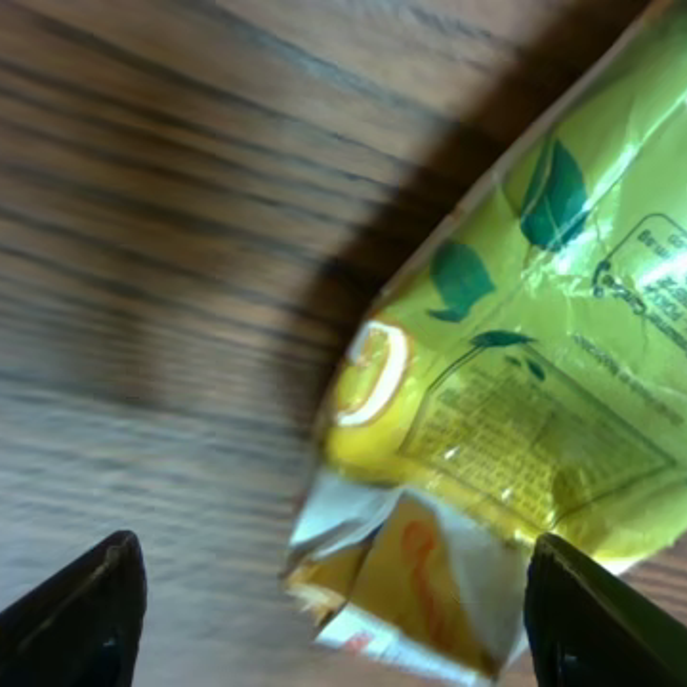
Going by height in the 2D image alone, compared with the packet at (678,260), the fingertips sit lower.
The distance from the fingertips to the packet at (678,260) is 0.069 m.
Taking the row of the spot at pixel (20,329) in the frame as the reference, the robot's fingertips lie below it.
